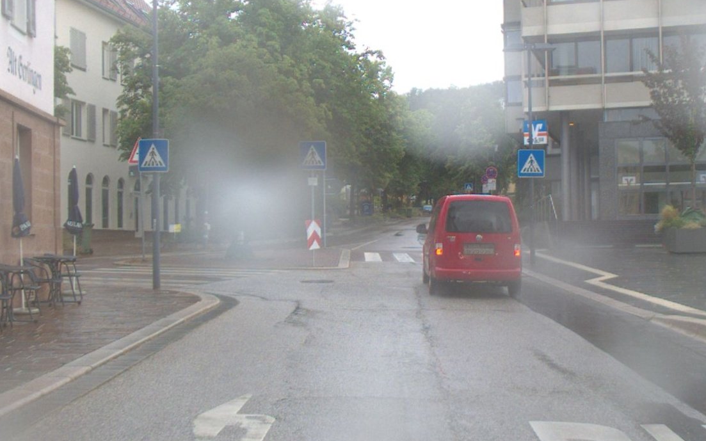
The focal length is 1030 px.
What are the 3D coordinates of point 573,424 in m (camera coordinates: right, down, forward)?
(1.63, 1.43, 7.60)

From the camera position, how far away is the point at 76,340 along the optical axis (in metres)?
12.2

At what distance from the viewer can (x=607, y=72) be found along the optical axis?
4622 centimetres

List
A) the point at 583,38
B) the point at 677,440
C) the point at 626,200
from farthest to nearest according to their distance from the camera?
the point at 583,38, the point at 626,200, the point at 677,440

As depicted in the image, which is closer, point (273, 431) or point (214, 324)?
point (273, 431)

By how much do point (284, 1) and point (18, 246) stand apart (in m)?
30.3

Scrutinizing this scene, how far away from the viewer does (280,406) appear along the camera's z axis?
27.3 ft

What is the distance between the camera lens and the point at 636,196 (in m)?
42.2

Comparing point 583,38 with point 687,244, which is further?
point 583,38

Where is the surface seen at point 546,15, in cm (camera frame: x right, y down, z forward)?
(881, -887, 4655)

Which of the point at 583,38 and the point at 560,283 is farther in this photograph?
the point at 583,38

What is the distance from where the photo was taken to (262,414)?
791 cm

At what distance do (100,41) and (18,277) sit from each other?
1395 inches

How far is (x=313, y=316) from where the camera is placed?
15.1m

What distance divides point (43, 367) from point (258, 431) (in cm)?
376

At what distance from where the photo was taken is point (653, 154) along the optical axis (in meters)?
41.4

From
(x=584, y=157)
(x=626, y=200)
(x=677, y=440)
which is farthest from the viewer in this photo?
(x=584, y=157)

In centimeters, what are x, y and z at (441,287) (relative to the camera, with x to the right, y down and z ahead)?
(160, 116, 1865)

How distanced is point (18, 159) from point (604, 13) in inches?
1408

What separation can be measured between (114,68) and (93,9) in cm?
647

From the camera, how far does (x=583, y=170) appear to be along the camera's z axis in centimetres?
5613

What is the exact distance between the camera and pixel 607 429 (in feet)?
24.3

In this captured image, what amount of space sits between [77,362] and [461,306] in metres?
8.09
